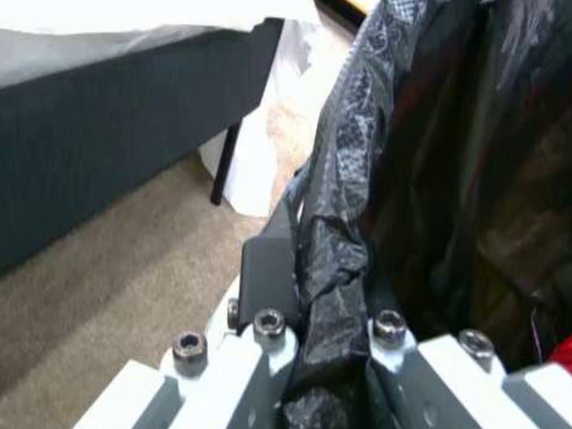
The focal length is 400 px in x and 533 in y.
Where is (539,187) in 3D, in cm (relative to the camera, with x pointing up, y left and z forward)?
(1.0, -12.9, 20.5)

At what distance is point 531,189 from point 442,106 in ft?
0.228

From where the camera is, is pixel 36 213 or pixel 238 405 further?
pixel 36 213

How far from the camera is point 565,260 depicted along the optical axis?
0.217 meters

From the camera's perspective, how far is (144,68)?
47.2 centimetres

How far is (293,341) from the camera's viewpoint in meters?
0.095

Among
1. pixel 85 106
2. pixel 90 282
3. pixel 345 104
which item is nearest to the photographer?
pixel 345 104

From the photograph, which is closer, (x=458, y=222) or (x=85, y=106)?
(x=458, y=222)

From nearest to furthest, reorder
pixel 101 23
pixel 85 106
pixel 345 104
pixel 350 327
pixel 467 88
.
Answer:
pixel 350 327 < pixel 345 104 < pixel 467 88 < pixel 101 23 < pixel 85 106

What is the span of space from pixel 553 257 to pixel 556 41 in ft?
0.303

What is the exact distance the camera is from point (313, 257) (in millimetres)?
106

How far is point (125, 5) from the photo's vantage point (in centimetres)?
35.8

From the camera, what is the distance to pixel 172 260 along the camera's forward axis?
2.483ft

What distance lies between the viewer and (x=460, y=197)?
199mm

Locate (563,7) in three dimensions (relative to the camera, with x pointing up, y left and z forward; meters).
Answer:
(0.061, -0.110, 0.162)

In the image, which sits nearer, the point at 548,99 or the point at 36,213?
the point at 548,99

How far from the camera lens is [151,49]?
0.470 metres

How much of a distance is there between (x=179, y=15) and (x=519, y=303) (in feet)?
1.275

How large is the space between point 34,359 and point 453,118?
60.3 cm

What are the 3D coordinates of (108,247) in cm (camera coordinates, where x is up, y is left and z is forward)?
(-4.6, 32.9, 71.5)

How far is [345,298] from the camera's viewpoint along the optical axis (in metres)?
0.099

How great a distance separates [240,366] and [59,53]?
0.365 metres

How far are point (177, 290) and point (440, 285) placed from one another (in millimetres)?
580
